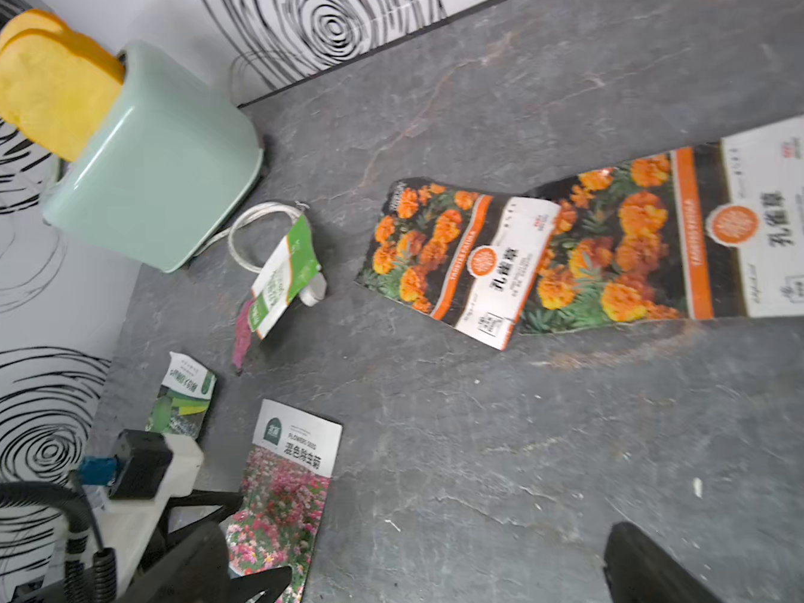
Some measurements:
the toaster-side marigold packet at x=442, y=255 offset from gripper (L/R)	1.7 cm to the right.
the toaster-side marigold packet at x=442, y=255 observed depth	34.5 cm.
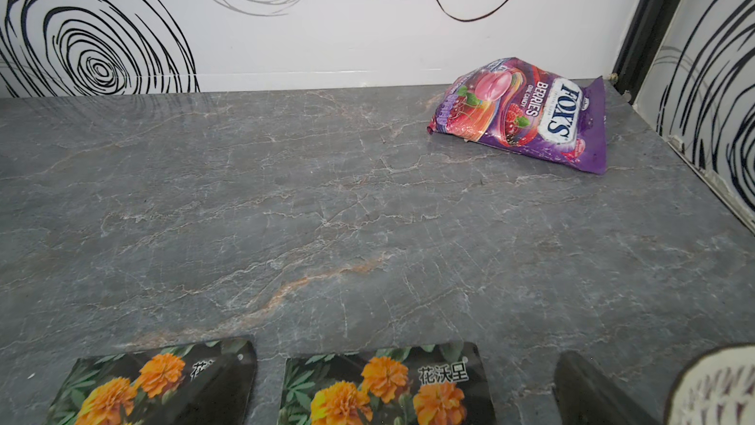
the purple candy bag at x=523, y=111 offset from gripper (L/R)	12.0 cm to the right.
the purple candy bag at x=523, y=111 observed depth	32.1 cm.
